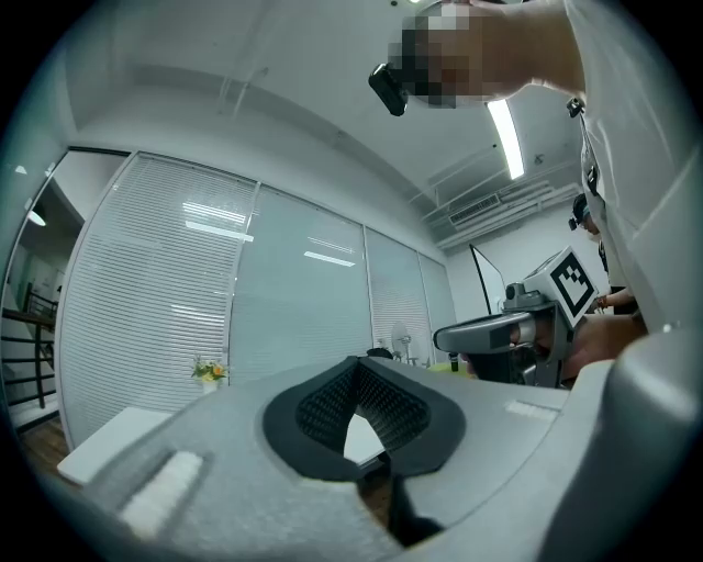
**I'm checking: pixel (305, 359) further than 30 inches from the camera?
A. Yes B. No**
A

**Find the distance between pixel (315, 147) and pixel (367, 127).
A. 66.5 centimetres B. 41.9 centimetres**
A

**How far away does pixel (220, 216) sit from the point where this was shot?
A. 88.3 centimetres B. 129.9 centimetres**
A

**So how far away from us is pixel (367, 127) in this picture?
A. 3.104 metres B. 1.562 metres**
B

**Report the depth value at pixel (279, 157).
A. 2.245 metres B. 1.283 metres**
B

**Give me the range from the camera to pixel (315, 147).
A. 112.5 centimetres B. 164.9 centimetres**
B

